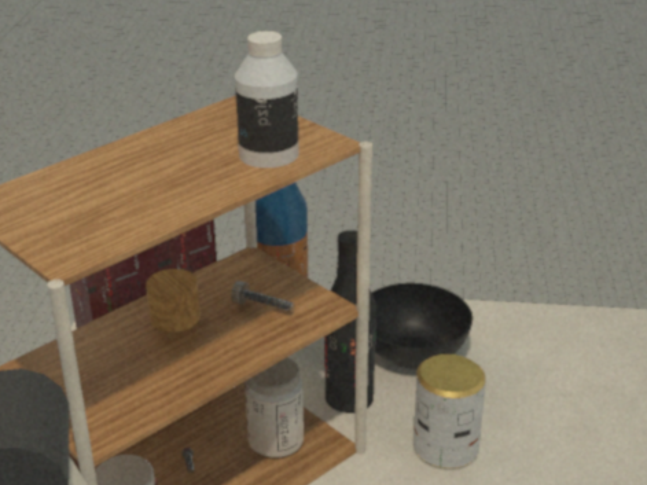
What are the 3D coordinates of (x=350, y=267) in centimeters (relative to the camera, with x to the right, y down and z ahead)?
(3.0, 2.8, 115.6)

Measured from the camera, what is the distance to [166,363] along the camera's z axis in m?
1.012

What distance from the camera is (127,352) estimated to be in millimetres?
1027

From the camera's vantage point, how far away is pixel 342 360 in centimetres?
120.8

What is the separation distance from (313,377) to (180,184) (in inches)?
18.01

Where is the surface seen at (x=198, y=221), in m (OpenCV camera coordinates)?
(-0.106, -0.018, 0.872)

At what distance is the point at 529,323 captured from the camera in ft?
4.609

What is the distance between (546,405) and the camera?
4.141ft

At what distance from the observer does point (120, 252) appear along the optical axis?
82.7 centimetres

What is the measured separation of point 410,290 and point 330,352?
0.688ft

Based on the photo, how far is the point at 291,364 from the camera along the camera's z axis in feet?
3.770

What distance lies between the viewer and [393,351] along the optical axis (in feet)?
4.165

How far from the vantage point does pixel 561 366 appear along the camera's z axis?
4.355 feet

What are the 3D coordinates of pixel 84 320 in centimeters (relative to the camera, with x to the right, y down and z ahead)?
(-28.4, 9.3, 120.4)

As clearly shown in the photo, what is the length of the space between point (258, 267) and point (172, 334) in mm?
152
